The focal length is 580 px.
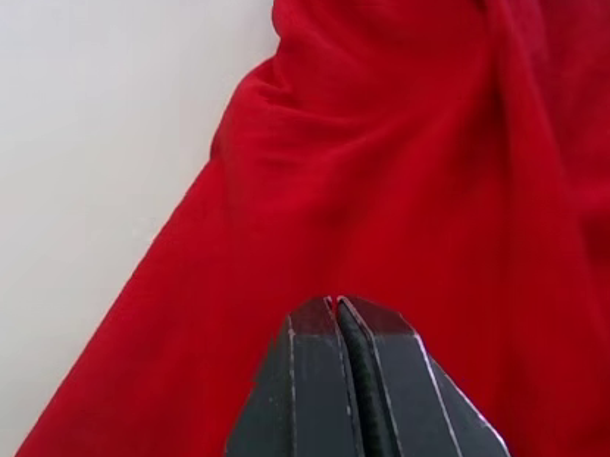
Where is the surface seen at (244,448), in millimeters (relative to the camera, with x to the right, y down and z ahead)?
(-7, 24, 61)

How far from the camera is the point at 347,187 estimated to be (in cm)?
13.8

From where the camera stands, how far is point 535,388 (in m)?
0.097

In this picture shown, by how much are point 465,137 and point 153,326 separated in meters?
0.086

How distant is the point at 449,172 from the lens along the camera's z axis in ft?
0.450

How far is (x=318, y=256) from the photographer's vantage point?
4.91 inches

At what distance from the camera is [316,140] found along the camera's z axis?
152mm

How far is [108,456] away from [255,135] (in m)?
0.086

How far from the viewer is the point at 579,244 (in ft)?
0.377

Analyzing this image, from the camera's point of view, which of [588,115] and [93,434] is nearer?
[93,434]

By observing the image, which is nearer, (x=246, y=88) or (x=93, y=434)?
(x=93, y=434)

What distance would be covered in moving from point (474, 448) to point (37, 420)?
0.283 ft

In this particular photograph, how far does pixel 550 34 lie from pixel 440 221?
0.082 metres

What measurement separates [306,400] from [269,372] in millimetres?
10

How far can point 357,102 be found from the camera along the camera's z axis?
0.534 ft

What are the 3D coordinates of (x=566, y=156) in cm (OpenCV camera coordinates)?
(6.1, -1.7, 14.0)

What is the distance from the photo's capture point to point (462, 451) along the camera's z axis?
0.060 metres

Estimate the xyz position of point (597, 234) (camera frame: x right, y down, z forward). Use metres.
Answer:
(0.060, 0.001, 0.121)

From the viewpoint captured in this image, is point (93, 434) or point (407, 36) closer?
point (93, 434)

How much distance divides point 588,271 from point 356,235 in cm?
4.6

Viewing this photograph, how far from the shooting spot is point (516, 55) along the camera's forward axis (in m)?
0.158
